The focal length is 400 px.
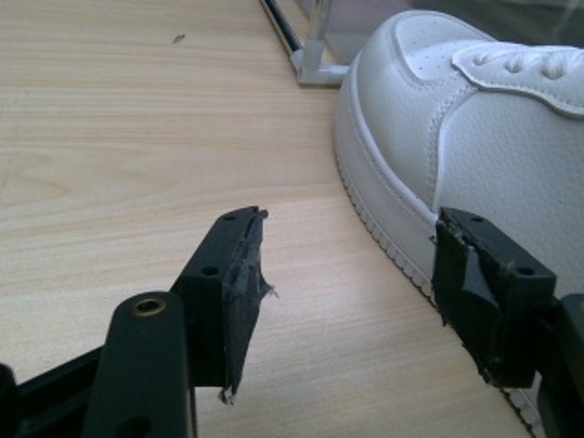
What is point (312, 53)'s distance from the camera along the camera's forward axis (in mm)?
238

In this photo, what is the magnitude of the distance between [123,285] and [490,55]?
158 millimetres

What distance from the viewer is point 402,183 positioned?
0.499 ft

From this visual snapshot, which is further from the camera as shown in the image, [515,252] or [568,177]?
[568,177]

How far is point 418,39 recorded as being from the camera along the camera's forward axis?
0.597 feet

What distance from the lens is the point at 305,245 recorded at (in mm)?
163

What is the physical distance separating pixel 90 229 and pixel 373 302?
0.111m

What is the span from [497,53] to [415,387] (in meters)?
0.125

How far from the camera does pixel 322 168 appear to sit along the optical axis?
198 millimetres

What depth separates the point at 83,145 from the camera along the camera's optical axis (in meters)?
0.188

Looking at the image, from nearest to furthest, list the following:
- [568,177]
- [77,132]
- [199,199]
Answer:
1. [568,177]
2. [199,199]
3. [77,132]

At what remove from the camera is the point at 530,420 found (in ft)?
0.382

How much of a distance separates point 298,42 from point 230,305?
0.805ft

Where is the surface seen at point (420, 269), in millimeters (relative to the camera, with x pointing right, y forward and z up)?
(49, 149, -19)

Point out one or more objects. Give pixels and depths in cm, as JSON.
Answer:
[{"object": "sneaker", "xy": [552, 165], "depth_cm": 10.7}]

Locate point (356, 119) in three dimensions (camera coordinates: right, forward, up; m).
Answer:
(0.030, 0.182, 0.046)

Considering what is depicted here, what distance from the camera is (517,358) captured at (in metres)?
0.070

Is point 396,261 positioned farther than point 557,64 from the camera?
Yes
